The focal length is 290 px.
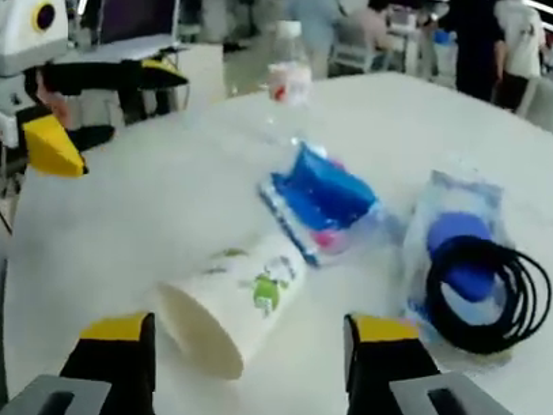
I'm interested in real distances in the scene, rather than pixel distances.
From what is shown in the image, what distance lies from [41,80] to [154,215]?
0.581 feet

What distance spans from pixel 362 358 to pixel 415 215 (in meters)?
0.211

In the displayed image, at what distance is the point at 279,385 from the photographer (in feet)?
0.492

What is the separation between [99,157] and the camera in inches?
15.62

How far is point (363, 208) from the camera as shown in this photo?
233 mm

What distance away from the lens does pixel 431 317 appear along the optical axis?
16.5 centimetres

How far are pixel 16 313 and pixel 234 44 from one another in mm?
5225

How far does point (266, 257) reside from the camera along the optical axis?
16.5 centimetres

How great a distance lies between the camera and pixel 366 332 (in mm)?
94

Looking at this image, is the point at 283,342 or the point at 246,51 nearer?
the point at 283,342

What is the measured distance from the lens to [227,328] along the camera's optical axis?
0.409ft

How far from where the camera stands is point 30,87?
0.150 metres

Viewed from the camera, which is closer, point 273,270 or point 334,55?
point 273,270

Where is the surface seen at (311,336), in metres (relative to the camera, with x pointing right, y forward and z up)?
(0.025, 0.178, -0.086)

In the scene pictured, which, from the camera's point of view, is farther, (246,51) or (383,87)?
(246,51)

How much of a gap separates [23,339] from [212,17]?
17.161ft

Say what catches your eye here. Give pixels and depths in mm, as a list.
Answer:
- plastic bag [461,225]: 241 mm

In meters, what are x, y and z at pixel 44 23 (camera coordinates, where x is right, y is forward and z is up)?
(-0.172, 0.129, 0.138)
